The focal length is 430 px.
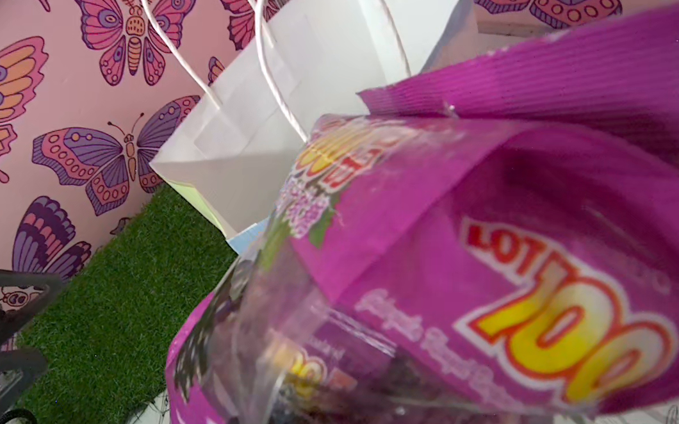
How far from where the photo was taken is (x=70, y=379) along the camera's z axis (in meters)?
0.559

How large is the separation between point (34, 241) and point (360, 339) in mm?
699

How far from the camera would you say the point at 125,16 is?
23.51 inches

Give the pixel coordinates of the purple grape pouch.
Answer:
[542, 253]

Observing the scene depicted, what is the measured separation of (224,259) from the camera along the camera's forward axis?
1.869ft

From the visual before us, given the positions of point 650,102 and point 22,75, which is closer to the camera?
point 650,102

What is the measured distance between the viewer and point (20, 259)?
587 mm

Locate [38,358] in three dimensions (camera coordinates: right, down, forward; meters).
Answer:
(-0.187, 0.086, 0.239)

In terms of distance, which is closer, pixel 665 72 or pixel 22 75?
pixel 665 72

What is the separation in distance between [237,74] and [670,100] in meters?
0.299

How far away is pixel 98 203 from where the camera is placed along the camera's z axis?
2.159 ft

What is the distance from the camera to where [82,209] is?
25.22 inches

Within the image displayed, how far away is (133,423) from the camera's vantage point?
19.93 inches

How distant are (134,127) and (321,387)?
692mm

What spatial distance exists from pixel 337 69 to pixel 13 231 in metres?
0.543

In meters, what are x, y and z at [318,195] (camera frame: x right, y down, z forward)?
(-0.006, -0.004, 0.105)

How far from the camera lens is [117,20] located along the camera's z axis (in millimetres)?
590

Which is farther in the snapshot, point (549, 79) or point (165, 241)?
point (165, 241)
